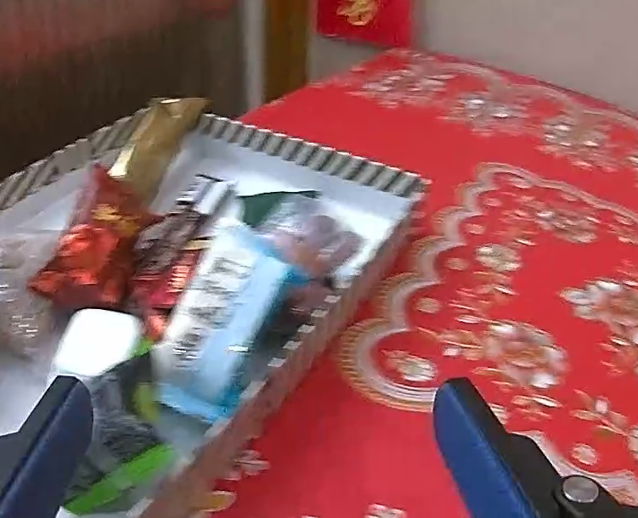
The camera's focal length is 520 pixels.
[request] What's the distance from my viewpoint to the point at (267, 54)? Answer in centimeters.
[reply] 75.0cm
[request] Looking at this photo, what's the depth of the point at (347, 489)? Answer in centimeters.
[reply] 19.4cm
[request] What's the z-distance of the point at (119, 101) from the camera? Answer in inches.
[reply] 23.2in
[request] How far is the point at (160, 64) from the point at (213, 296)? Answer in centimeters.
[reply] 51.8cm
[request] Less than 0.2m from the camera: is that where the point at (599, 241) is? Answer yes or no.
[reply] no
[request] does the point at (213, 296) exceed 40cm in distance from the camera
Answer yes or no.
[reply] no
